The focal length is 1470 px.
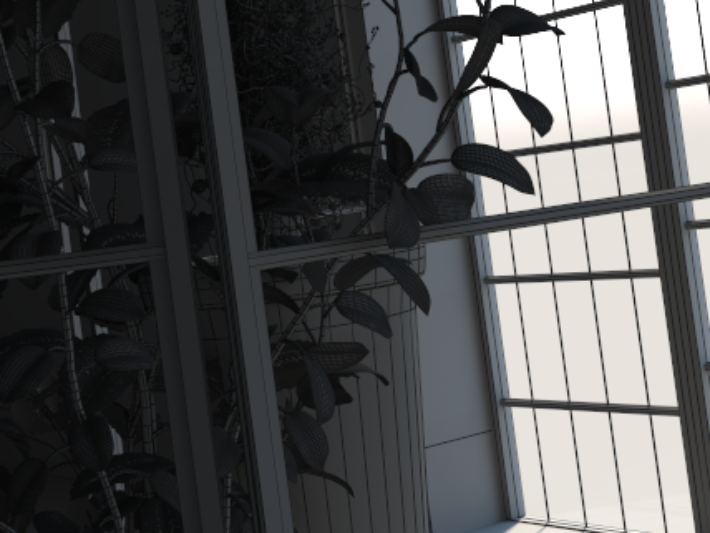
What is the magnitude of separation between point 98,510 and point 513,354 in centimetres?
278

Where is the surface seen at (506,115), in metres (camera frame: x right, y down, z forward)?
(0.51, -0.51, 5.05)

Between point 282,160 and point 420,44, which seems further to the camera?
point 420,44

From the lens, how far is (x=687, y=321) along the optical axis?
4574 millimetres

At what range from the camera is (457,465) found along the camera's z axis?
5.16 m

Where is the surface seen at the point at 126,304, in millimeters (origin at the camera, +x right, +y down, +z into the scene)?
(-306, 52, 1967)

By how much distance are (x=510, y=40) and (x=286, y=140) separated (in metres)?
2.37

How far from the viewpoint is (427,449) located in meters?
5.07

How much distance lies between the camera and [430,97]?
1858 mm

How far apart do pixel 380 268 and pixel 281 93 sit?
0.60 metres

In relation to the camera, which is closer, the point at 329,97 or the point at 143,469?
the point at 143,469

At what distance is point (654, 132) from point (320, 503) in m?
2.19

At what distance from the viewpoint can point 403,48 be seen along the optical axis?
6.56 feet

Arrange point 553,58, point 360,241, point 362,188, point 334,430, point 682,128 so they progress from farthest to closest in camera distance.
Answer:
point 553,58, point 682,128, point 334,430, point 362,188, point 360,241

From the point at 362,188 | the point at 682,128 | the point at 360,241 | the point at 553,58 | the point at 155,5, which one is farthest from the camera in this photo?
the point at 553,58

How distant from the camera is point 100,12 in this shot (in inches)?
247

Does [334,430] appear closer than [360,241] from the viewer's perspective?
No

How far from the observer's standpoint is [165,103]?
67.4 inches

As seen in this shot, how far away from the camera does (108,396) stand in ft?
7.99

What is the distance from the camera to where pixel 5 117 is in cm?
206

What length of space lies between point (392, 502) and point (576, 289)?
2.20 metres

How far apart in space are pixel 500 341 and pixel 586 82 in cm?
98

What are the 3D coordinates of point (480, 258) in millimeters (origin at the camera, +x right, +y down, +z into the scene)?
(428, -32, 5216)
